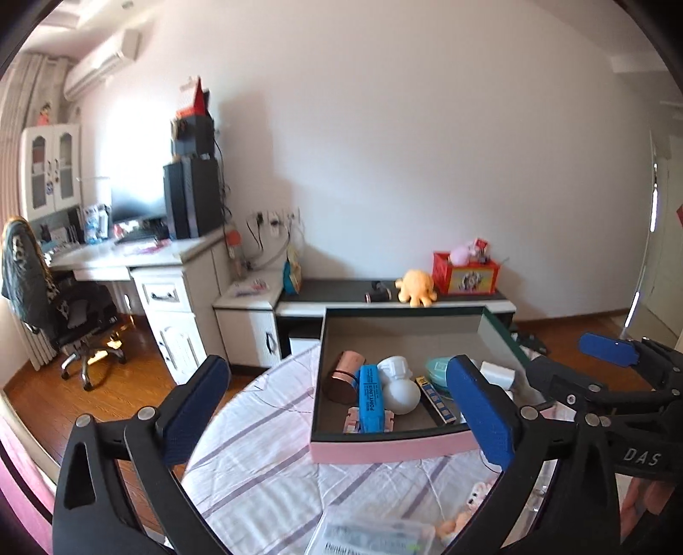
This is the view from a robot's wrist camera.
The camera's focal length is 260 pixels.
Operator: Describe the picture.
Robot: A wide-angle view of a home room shows grippers around an open box of small items on a striped white cloth, with a desk, chair and low cabinets behind.
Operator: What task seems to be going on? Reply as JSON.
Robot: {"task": "sorting or packing small items in an open box"}
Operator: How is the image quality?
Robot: The room is brightly lit and fairly clear, with wide-angle distortion and dark corners.
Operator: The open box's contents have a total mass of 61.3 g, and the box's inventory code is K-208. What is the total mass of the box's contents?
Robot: 61.3 g
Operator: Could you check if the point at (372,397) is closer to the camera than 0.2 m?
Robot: No.
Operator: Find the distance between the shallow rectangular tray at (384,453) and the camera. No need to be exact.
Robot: Its depth is about 0.21 m.
